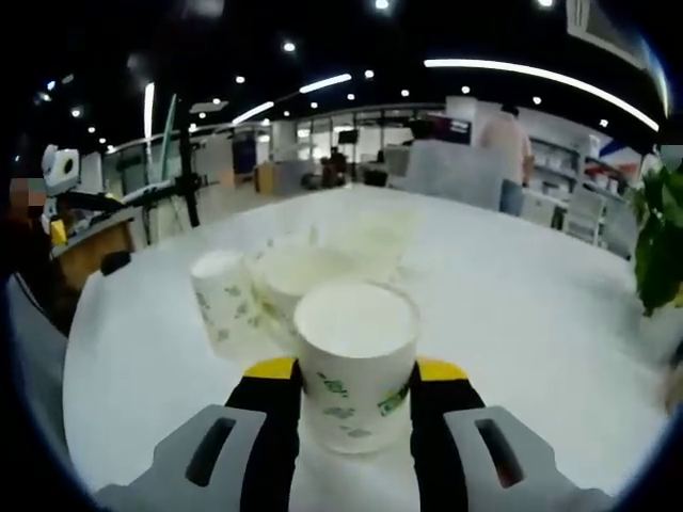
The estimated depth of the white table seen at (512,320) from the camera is 0.22m.
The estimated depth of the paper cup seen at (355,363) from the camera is 0.07m.
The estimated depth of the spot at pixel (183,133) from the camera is 0.48m.
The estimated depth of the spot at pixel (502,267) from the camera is 0.34m.
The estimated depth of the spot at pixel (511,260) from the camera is 0.37m.
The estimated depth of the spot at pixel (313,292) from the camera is 0.10m.
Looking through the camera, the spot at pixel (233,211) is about 4.02m away.
